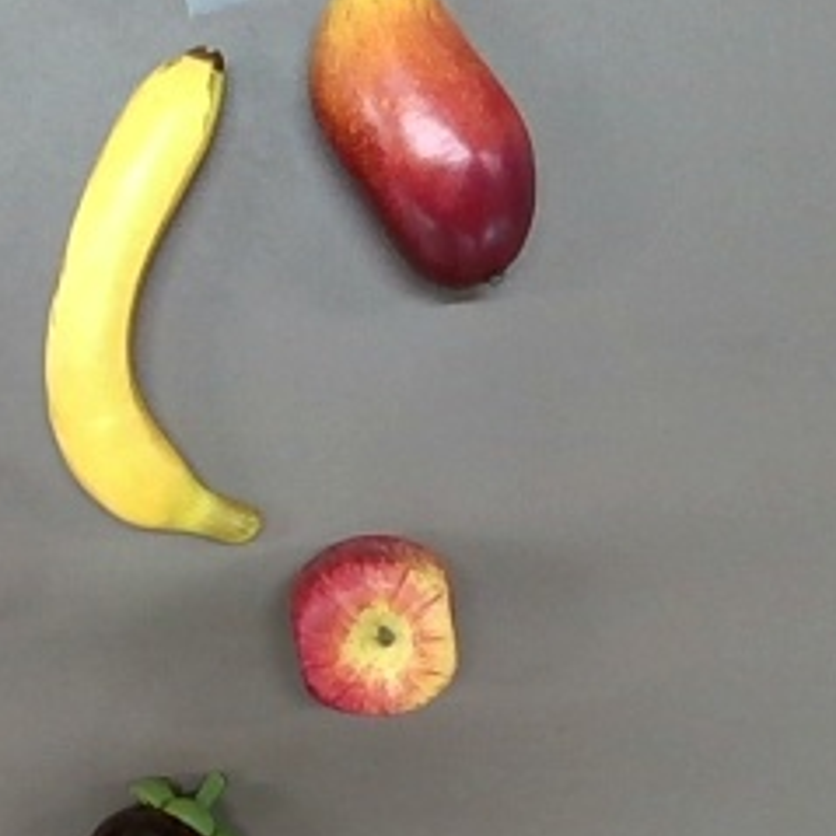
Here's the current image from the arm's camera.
[request] If the camera had to face away from the curved yellow banana, which way would it rotate, right or left?
[reply] right
[request] Seen from the camera, which direction should I sweep my arm to get from the apple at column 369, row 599 over to the curved yellow banana: right or left?
[reply] left
